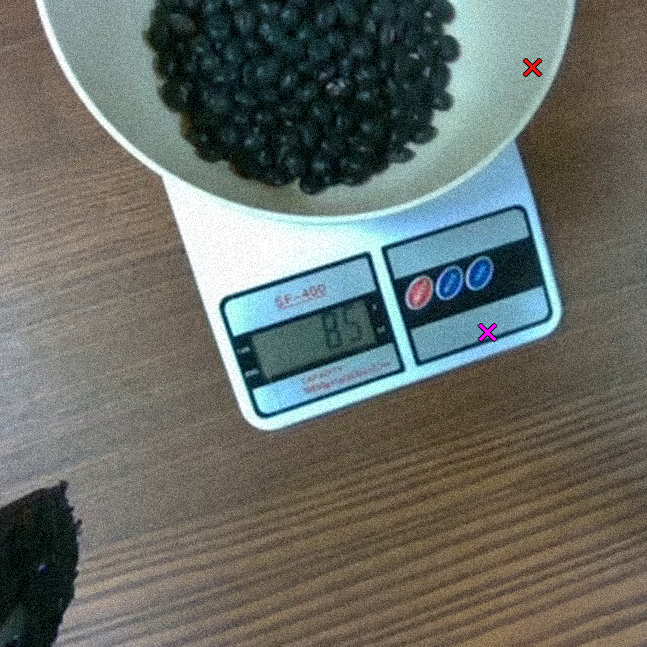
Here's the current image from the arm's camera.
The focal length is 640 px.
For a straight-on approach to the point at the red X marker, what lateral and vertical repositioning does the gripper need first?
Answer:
1.9 in right, 1.9 in up
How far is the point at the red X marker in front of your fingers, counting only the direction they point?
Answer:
6.2 in
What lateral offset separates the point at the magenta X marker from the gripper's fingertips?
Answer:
1.8 in right
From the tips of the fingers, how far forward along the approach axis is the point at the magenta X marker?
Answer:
7.2 in
